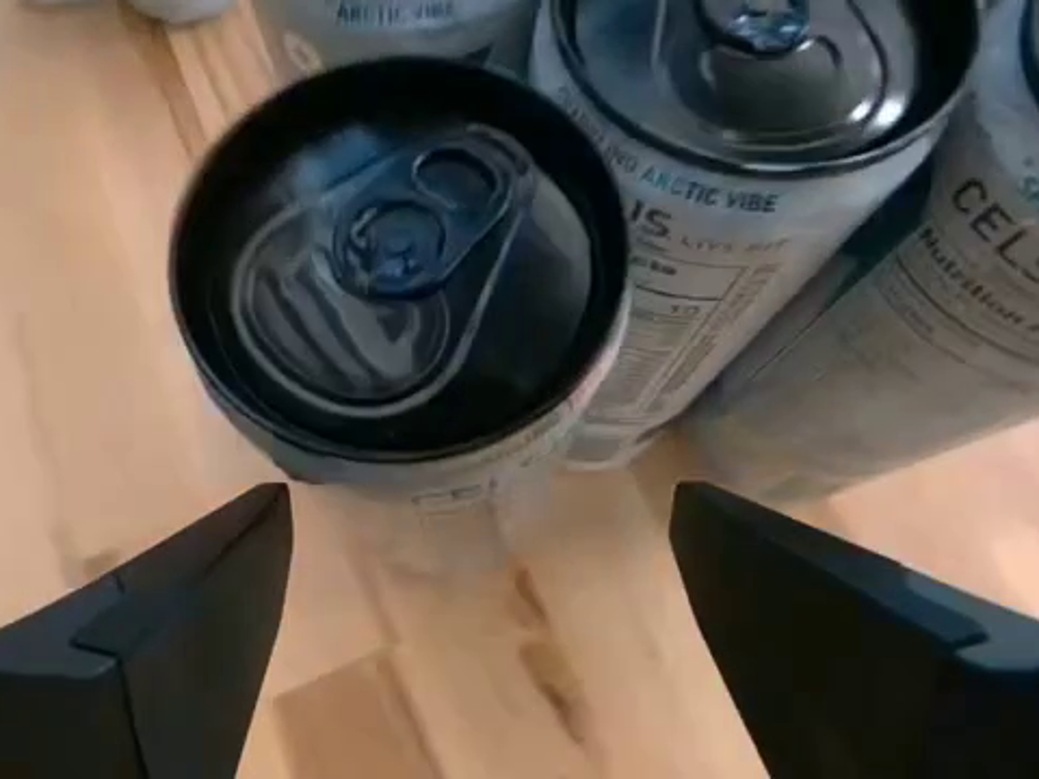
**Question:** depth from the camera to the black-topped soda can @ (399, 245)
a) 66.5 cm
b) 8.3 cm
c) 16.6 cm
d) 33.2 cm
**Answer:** b

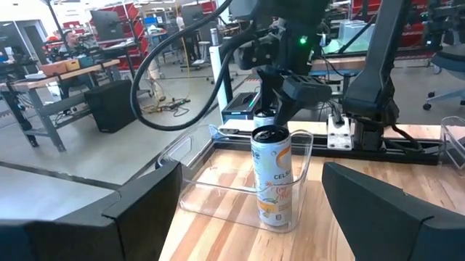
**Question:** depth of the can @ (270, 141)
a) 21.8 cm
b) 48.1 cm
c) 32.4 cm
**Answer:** c

